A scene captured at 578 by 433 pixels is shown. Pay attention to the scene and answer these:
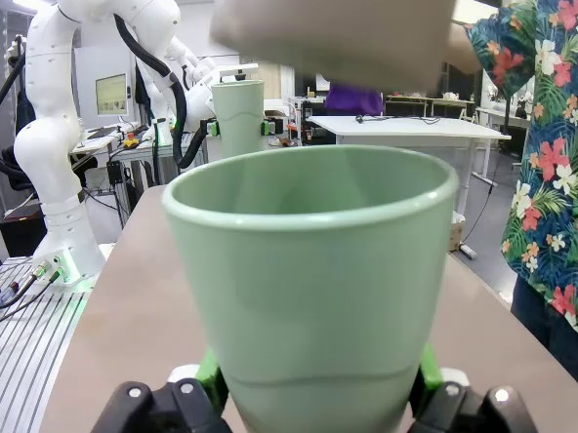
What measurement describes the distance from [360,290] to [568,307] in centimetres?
62.7

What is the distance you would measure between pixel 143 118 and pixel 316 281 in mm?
3651

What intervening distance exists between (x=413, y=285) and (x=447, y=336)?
38.0 centimetres

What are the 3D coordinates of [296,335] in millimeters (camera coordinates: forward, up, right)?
(75, -27, 2)

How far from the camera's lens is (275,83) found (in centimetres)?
237.9

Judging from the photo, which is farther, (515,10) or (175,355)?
(515,10)

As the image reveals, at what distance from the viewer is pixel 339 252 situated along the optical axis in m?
0.064

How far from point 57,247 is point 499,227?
3.176m

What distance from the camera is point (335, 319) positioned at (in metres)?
0.072

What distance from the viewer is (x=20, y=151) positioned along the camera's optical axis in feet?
1.784

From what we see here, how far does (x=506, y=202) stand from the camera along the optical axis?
3270 mm

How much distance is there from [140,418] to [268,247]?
6.5cm

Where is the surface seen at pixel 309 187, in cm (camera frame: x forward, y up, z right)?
(12.9, 1.1, 0.7)

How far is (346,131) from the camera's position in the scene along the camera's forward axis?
5.831 ft

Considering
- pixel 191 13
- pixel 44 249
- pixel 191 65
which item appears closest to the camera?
pixel 44 249

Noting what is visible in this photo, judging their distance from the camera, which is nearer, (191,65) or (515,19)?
(515,19)

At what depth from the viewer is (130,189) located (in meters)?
2.487

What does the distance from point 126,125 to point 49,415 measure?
10.433 feet

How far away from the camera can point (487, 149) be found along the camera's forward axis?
395.1 centimetres

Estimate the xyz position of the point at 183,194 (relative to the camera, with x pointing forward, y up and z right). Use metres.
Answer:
(0.099, 0.007, -0.031)

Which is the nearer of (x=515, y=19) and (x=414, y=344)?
(x=414, y=344)

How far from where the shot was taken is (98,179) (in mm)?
2416

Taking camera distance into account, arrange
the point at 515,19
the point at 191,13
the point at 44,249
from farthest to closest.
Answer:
the point at 191,13 > the point at 44,249 > the point at 515,19
